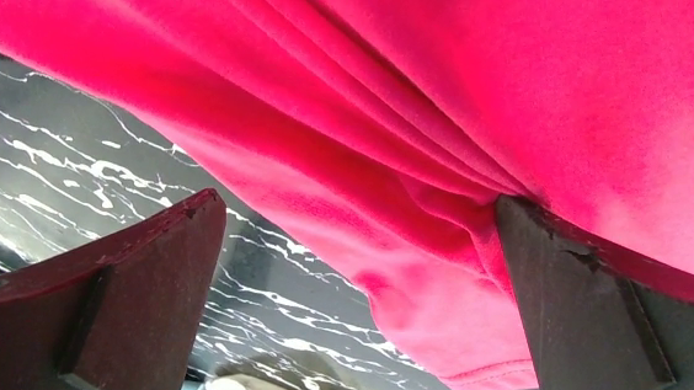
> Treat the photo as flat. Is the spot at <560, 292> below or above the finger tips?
Below.
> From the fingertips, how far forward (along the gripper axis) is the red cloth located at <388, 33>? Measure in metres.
Around 0.010 m.
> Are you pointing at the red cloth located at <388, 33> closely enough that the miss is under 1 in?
Nope.
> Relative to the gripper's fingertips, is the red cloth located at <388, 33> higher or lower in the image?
Higher.
